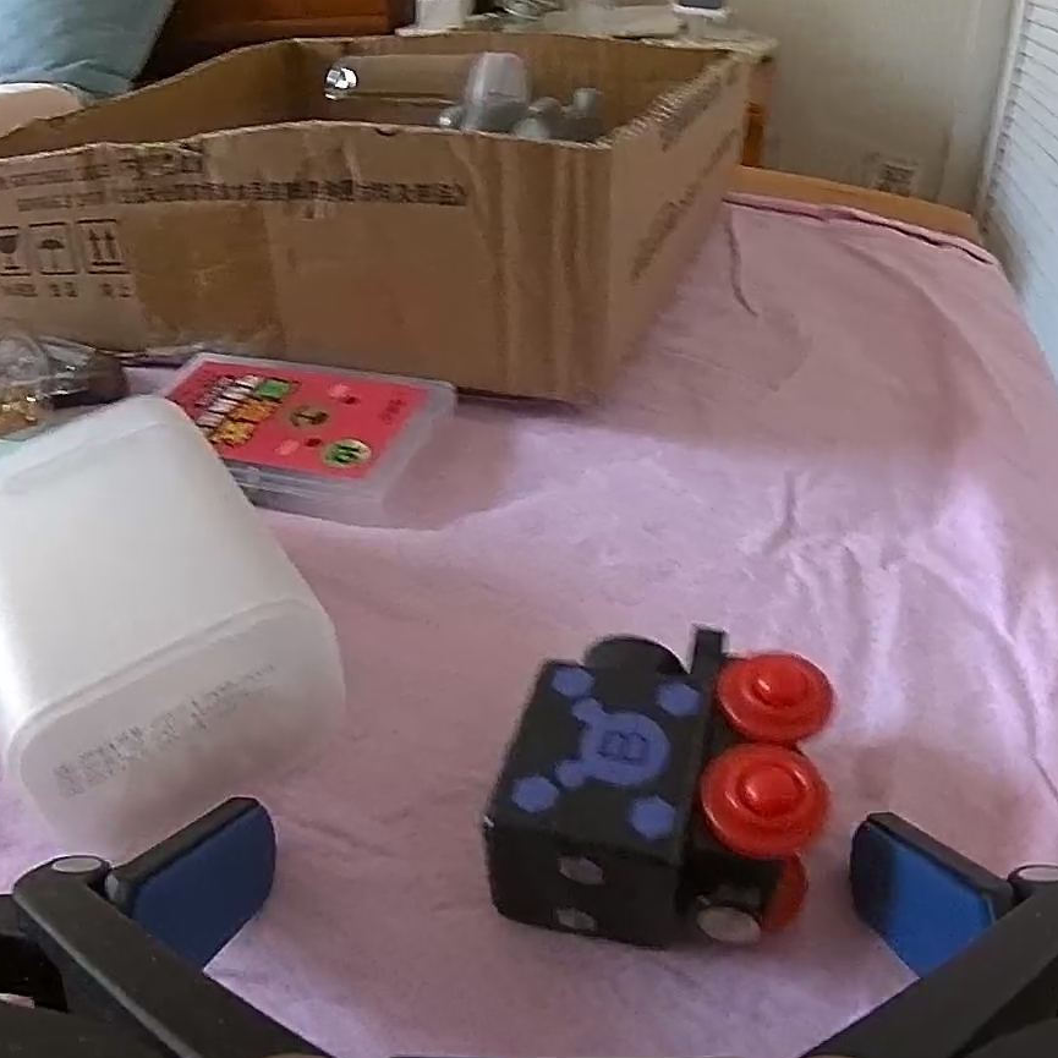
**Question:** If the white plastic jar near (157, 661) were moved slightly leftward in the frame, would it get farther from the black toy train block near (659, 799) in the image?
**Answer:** Yes.

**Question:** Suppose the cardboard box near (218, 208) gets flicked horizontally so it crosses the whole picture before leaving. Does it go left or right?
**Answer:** Right.

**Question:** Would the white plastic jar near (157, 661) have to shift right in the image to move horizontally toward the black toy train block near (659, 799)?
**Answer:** Yes.

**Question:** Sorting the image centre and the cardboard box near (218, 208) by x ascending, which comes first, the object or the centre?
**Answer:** The object.

